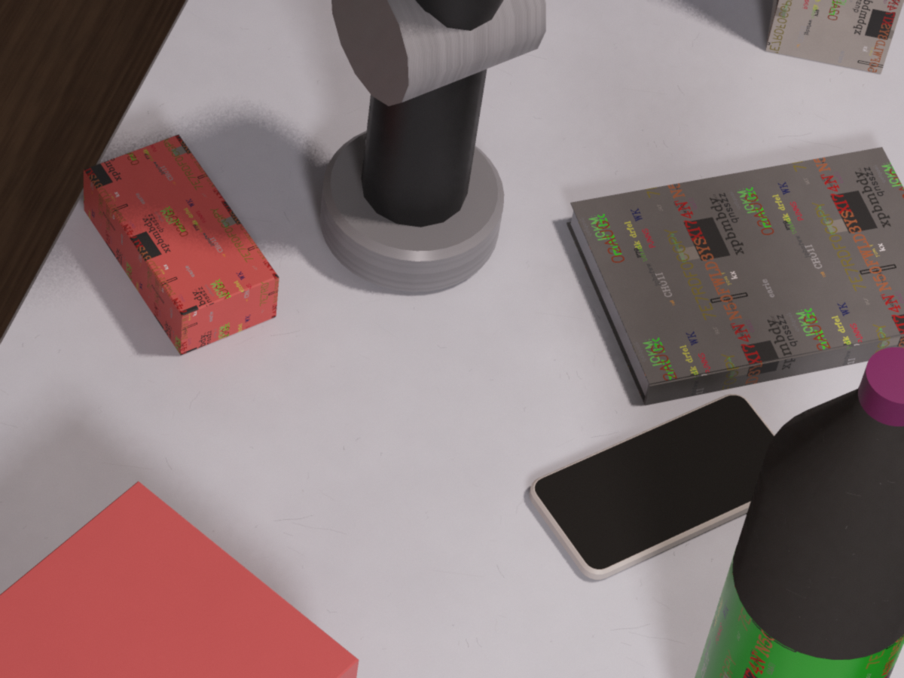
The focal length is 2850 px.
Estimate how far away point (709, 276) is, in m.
1.605
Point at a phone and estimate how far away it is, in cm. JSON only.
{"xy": [655, 487], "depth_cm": 152.4}
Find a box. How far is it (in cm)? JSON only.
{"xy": [180, 244], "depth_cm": 155.8}
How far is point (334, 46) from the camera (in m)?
1.711
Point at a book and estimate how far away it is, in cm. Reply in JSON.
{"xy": [749, 273], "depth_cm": 160.9}
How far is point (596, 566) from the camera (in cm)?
148.9
